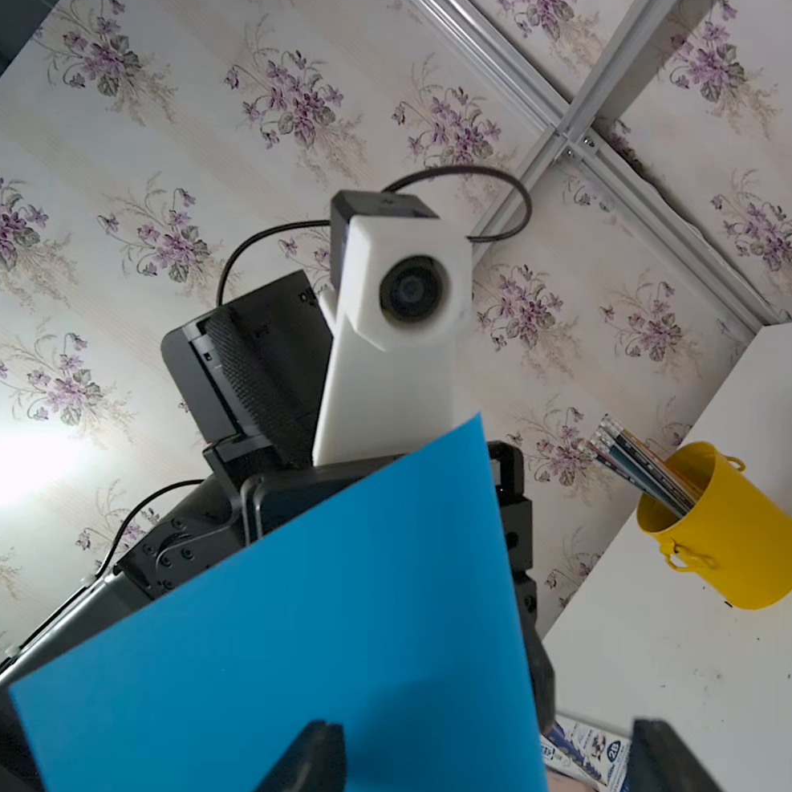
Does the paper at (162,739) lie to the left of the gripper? Yep
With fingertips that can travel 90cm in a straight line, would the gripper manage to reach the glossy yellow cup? Yep
